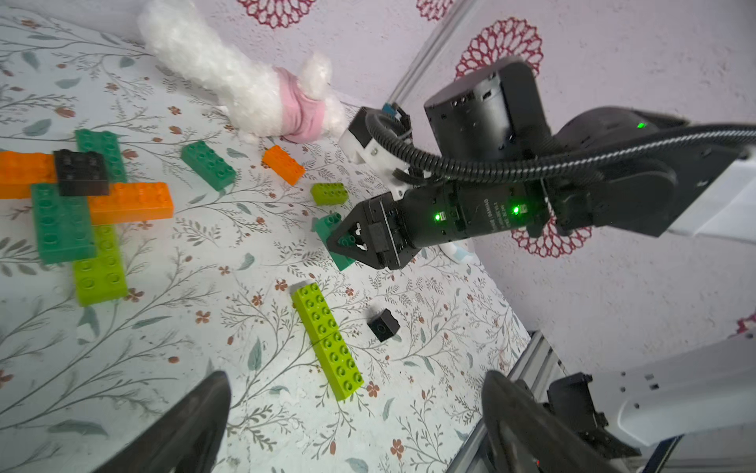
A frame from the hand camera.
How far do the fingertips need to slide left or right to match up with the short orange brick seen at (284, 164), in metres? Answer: 0.123 metres to the left
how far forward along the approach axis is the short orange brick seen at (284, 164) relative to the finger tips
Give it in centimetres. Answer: 37.2 centimetres
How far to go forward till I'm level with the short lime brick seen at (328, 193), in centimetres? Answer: 37.5 centimetres
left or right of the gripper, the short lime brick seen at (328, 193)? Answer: left
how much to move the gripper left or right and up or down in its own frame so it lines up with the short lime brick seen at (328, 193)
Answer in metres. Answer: 0.053 metres to the left; 0.060 metres down
